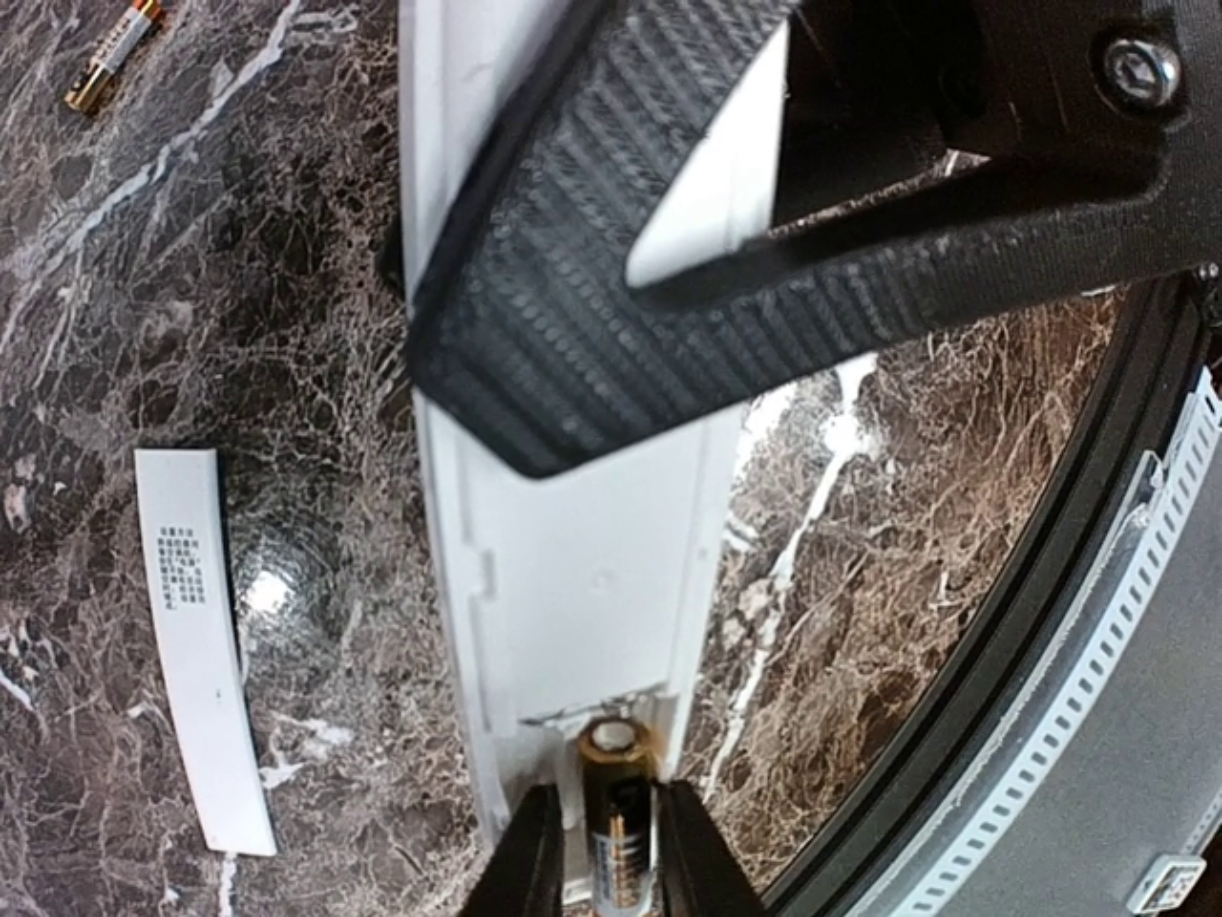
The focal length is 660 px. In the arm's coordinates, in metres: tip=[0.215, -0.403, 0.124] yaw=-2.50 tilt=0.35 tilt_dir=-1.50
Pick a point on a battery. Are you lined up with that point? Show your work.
Battery: at (613, 746)
Spot straight below the gripper: (539, 595)
Offset right in the picture ≈ -0.002 m
Offset up in the picture ≈ 0.019 m, ignoring height (the point only appears below the landing spot because of the viewpoint)
Picture right, in the arm's axes = (cos(yaw), sin(yaw)) = (cos(-2.50), sin(-2.50)) = (-0.801, -0.598)
Picture up, in the arm's axes = (-sin(yaw), cos(yaw)) = (0.598, -0.801)
Move = offset right × picture right + offset up × picture up = -0.002 × (-0.801, -0.598) + 0.019 × (0.598, -0.801) = (0.013, -0.014) m
Target = tip + move = (0.215, -0.403) + (0.013, -0.014) = (0.228, -0.417) m
Distance to move = √(0.013² + (-0.014)²) = 0.019 m
Lined up (within 0.02 m)? 0.019 < 0.02, so yes
